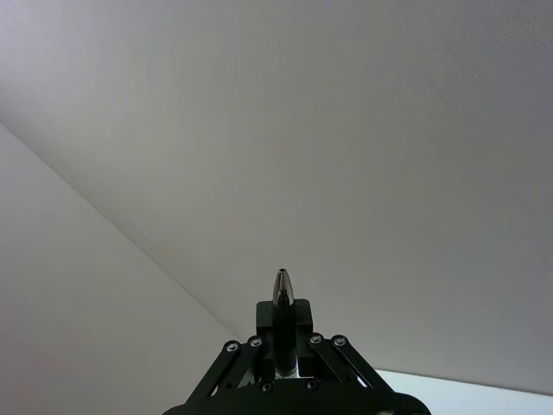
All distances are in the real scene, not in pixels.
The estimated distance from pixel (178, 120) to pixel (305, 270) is 23.5cm.
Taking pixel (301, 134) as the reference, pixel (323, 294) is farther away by 17.8cm.
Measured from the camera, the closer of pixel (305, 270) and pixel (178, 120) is pixel (178, 120).
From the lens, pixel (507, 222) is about 22.8cm away.
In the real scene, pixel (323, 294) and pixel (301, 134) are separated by 25.4cm, point to point.
